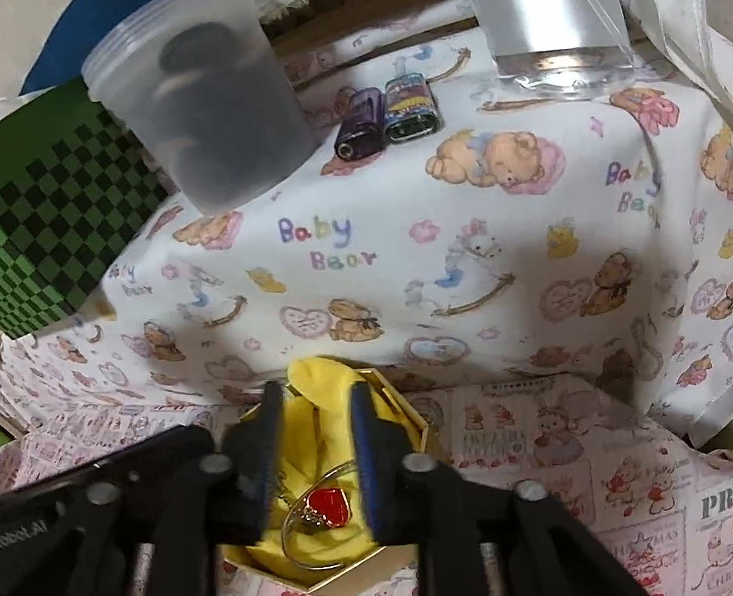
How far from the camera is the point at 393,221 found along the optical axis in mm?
137

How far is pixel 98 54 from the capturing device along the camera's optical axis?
0.107 m

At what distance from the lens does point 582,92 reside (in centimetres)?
11.1

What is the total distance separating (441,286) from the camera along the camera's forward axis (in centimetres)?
15.3

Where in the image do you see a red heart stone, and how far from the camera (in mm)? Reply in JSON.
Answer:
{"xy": [329, 504], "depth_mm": 170}

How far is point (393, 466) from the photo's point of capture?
0.272 ft

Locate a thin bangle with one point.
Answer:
(296, 525)

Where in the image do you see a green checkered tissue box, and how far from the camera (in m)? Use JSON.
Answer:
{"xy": [39, 226], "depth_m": 0.156}

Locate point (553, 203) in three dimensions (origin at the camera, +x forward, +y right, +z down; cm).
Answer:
(12.2, 6.9, -3.4)

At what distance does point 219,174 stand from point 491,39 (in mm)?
144

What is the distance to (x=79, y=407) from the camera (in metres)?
0.362

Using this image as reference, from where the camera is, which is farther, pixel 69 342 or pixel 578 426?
pixel 69 342

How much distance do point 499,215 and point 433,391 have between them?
0.124 meters

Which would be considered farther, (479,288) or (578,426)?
(578,426)

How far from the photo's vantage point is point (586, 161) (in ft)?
0.360

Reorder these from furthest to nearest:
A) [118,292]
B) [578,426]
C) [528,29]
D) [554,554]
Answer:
1. [118,292]
2. [578,426]
3. [528,29]
4. [554,554]

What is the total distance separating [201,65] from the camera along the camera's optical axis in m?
0.123

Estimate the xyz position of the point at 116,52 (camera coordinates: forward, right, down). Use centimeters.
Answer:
(10.7, -10.2, -10.6)

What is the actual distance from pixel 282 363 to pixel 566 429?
0.554 ft

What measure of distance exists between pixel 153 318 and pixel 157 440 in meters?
0.101

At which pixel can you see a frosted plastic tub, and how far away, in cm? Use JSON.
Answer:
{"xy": [204, 115], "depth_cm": 13.8}
